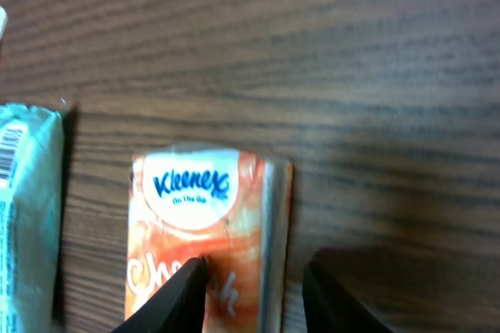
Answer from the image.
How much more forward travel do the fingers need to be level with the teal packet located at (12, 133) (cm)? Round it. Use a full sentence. The fingertips would draw level with the teal packet located at (12, 133) after a forward move of 6cm.
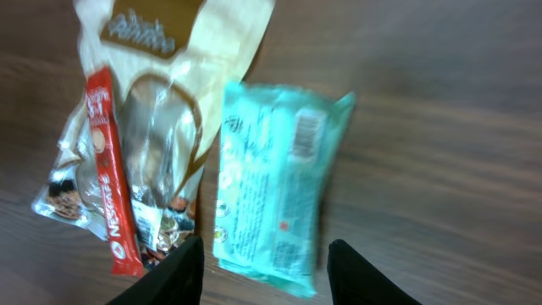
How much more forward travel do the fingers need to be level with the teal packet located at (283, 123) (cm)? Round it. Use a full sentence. The fingertips would draw level with the teal packet located at (283, 123) after a forward move of 8cm.
